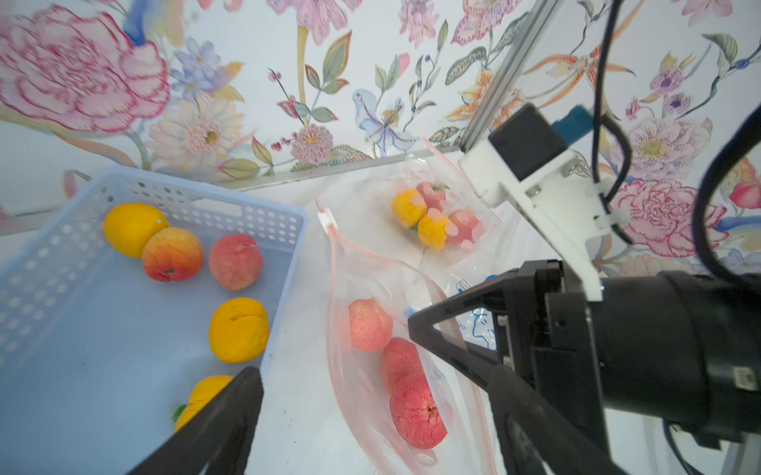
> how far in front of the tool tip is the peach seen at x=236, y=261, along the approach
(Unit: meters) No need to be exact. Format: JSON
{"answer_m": 0.22}
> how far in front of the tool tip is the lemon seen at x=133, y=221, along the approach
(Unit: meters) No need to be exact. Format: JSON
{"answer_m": 0.23}
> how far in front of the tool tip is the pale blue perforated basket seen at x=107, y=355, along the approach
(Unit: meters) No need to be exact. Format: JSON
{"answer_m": 0.14}
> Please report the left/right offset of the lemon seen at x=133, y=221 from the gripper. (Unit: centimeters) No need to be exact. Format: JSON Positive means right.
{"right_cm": -29}
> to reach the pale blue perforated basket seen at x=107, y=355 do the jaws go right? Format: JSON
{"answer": false}
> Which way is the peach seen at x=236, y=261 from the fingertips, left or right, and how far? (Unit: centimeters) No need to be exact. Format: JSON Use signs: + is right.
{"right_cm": -18}
